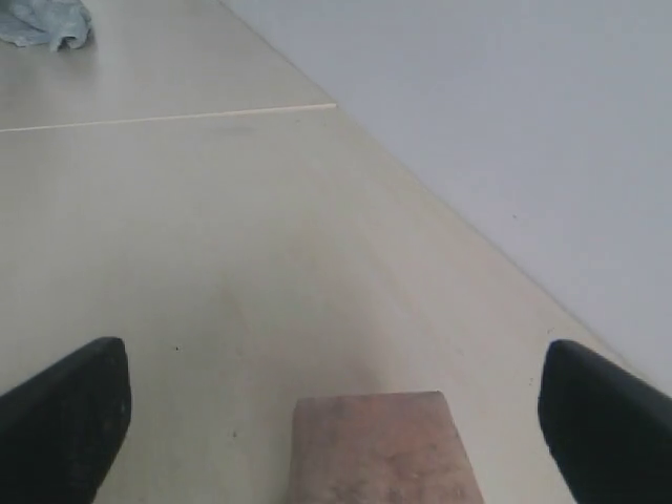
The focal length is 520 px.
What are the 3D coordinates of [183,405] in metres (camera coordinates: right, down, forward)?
(-0.079, 0.091, 0.273)

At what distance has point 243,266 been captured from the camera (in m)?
0.38

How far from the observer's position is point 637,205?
30.0 centimetres

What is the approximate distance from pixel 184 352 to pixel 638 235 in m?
0.27

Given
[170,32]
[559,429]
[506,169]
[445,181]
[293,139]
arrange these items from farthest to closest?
1. [170,32]
2. [293,139]
3. [445,181]
4. [506,169]
5. [559,429]

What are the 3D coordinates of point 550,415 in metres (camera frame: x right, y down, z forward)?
(0.048, 0.041, 0.116)

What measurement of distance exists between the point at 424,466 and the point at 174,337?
0.602 feet

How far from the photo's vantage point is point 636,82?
28.9cm

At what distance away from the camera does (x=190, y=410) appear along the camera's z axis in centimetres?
27.1

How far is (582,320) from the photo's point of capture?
34.9cm

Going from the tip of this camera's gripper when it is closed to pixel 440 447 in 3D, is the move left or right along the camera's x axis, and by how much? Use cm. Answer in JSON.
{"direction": "right", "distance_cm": 3.9}

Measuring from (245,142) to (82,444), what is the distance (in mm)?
488

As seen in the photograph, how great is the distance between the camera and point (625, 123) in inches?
11.81

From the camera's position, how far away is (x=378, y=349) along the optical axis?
0.31 metres

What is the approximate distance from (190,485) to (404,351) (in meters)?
0.14

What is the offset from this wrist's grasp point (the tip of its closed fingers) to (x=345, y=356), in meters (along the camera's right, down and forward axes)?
(0.007, 0.042, 0.188)

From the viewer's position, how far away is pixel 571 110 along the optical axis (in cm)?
33.4

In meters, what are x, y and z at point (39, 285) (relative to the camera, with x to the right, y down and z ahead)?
(-0.197, 0.035, 0.350)

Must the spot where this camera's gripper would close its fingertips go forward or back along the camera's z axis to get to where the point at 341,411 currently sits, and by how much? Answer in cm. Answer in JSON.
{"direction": "forward", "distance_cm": 8.2}

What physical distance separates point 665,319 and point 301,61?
0.62m

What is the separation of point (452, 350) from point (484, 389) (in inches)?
1.26

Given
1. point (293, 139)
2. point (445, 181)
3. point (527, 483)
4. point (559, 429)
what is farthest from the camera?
point (293, 139)

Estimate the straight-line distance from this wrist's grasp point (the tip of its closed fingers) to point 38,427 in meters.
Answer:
0.06

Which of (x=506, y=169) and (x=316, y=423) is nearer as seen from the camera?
(x=316, y=423)

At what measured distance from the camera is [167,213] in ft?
1.42

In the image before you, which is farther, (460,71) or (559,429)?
(460,71)

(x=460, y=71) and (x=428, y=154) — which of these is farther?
(x=428, y=154)
